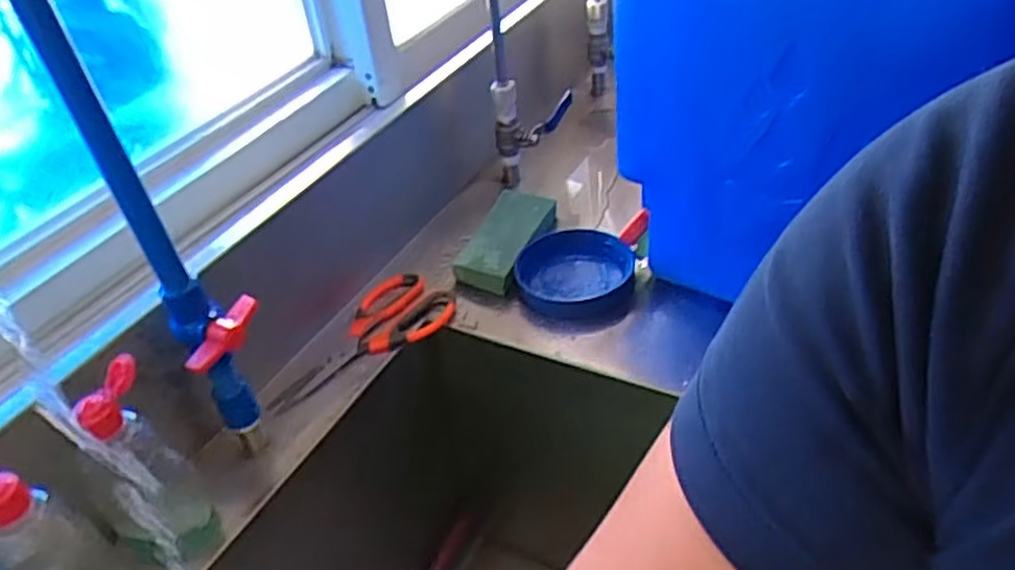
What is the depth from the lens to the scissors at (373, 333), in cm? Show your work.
Edges: (267, 406), (456, 307)
True span across the line of sight: about 21.3 cm
Span in pixels = sqrt((456 - 267)^2 + (406 - 307)^2) = 213 px
Focal length: about 760 px
Distance = focal length * true span / span in pixels = 760 * 21.3 / 213 = 76.0 cm
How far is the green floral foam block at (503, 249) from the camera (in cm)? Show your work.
Edges: (538, 195), (474, 288)
True span across the line of sight: about 12.6 cm
Span in pixels = sqrt((538 - 474)^2 + (288 - 195)^2) = 113 px
Distance = focal length * true span / span in pixels = 760 * 12.6 / 113 = 84.7 cm
